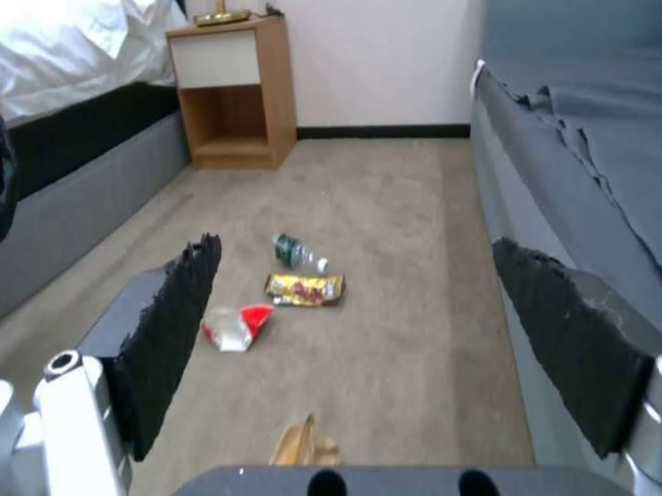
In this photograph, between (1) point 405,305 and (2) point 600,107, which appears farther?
(1) point 405,305

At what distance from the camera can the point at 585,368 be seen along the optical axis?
83 mm

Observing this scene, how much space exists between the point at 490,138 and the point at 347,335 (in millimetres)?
518

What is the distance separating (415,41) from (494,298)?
3.211 ft

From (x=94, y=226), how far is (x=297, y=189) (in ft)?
2.268

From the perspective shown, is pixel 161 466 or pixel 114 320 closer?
pixel 114 320

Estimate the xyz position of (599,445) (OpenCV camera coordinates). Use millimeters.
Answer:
(64, 35, 79)

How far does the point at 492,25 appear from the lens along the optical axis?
3.881 feet

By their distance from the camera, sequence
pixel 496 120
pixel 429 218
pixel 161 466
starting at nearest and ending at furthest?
pixel 161 466, pixel 496 120, pixel 429 218

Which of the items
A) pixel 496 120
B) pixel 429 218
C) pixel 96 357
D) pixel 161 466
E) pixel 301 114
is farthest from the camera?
pixel 301 114

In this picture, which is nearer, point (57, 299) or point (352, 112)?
point (57, 299)

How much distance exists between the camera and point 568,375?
0.291 ft

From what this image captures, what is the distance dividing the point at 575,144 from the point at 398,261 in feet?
1.559

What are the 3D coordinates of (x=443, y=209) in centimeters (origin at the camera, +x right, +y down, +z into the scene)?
(37.1, -9.7, 110.1)

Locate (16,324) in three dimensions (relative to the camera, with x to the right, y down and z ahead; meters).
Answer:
(-0.811, 0.145, 0.852)

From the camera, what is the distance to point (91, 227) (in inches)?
42.56

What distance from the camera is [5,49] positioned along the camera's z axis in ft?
2.719

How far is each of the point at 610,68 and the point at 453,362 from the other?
69.8 centimetres

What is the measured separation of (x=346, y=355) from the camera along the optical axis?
2.332 ft

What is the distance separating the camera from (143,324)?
0.259 ft

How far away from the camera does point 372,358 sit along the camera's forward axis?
0.700 metres

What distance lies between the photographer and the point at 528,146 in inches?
22.49

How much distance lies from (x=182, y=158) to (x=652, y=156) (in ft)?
5.110
